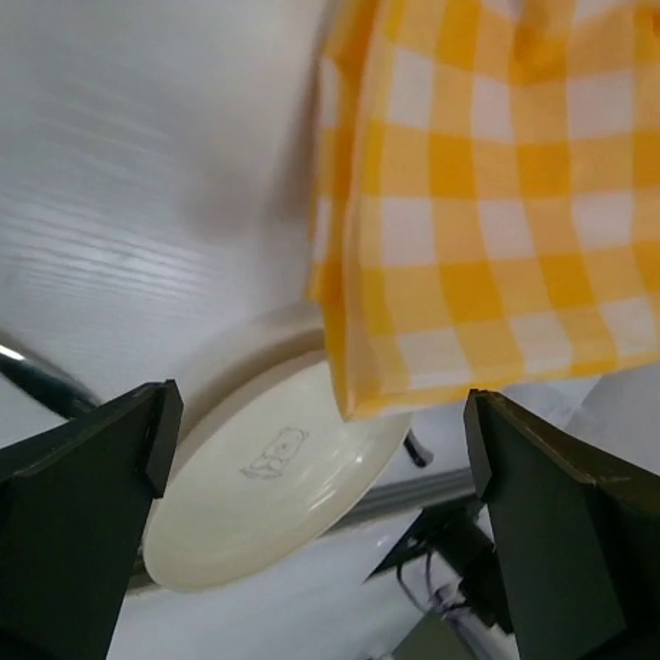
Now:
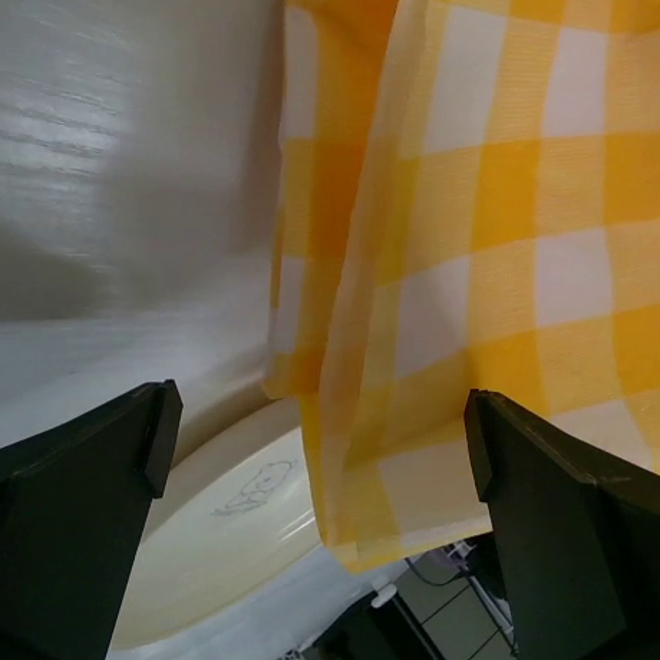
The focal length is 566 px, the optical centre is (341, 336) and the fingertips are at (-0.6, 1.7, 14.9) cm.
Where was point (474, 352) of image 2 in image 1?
[443, 267]
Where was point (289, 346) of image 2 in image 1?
[321, 258]
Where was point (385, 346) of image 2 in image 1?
[374, 252]
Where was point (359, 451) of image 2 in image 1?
[371, 325]
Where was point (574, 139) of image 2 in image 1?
[494, 143]
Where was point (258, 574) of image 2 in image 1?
[274, 547]
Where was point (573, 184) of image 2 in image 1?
[498, 170]
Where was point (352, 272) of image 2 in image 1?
[352, 205]
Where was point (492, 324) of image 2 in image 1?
[454, 251]
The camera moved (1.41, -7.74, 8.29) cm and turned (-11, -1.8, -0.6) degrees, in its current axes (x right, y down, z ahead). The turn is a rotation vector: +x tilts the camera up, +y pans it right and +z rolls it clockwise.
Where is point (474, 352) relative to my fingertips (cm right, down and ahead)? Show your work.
In image 1: (443, 267)
Lens distortion: small
With the camera's turn undone = (443, 267) rotated by (11, 1.8, 0.6) degrees = (468, 153)
Disparity in y = 153 - 352 = -199 px
Pixels from centre = 153 - 336 = -183 px
Depth = (focal length * move down - pixels from centre * move ahead) / disparity = (566 * (-7.74) - (-183) * 8.29) / (-199) = (-4380.84 - (-1517.07)) / (-199) = -2863.77 / (-199) = 14.4 cm
Right of the camera = (x - centre x) * depth / focal length = (474 - 341) * 14.4 / 566 = 3.4 cm
Down from the camera = (y - centre y) * depth / focal length = (352 - 336) * 14.4 / 566 = 0.4 cm
From the fingertips = (right, down, depth) - fingertips = (3.4, 0.4, 14.4) - (-0.6, 1.7, 14.9) = (4.0, -1.3, -0.5) cm
Would closing now pinch that exact spot? maybe
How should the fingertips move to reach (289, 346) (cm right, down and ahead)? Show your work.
In image 1: (321, 258)
Lens distortion: small
With the camera's turn undone = (321, 258) rotated by (11, 1.8, 0.6) degrees = (340, 143)
Disparity in y = 143 - 346 = -203 px
Pixels from centre = 143 - 336 = -193 px
Depth = (focal length * move down - pixels from centre * move ahead) / disparity = (566 * (-7.74) - (-193) * 8.29) / (-203) = (-4380.84 - (-1599.97)) / (-203) = -2780.87 / (-203) = 13.7 cm
Right of the camera = (x - centre x) * depth / focal length = (289 - 341) * 13.7 / 566 = -1.3 cm
Down from the camera = (y - centre y) * depth / focal length = (346 - 336) * 13.7 / 566 = 0.2 cm
From the fingertips = (right, down, depth) - fingertips = (-1.3, 0.2, 13.7) - (-0.6, 1.7, 14.9) = (-0.7, -1.5, -1.2) cm
Would closing now pinch that exact spot? no
